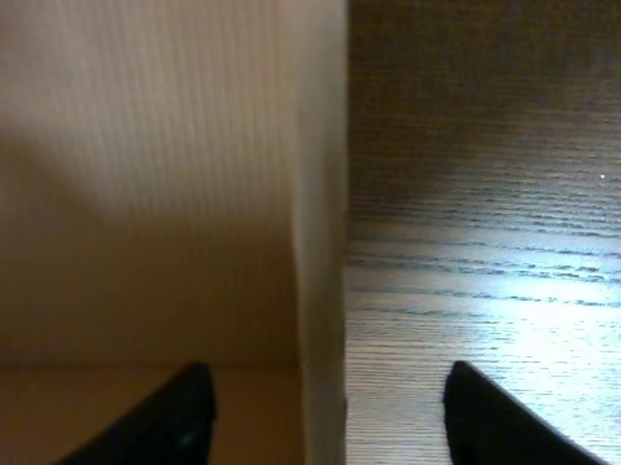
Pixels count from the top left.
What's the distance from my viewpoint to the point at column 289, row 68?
Approximately 12.6 centimetres
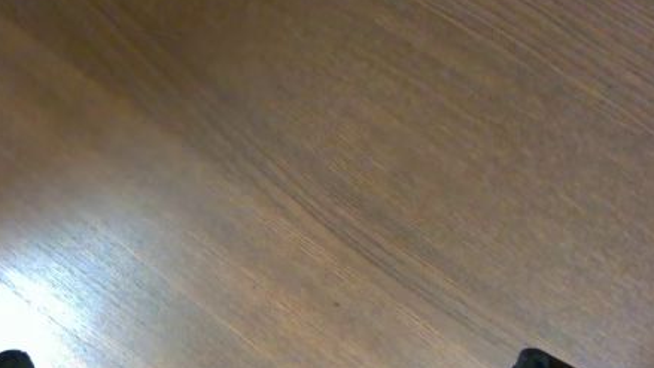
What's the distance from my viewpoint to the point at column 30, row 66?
Approximately 38.1 centimetres
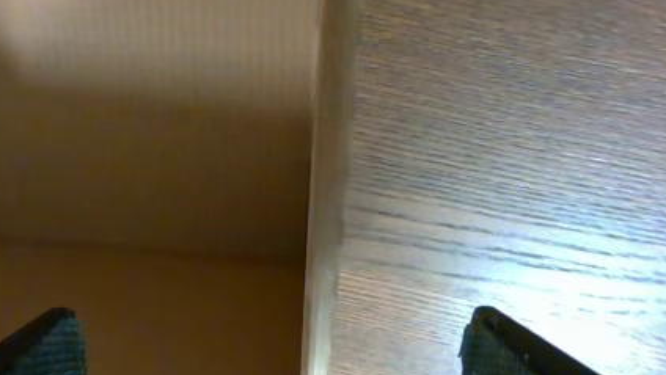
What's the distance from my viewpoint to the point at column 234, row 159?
Approximately 18.4 centimetres
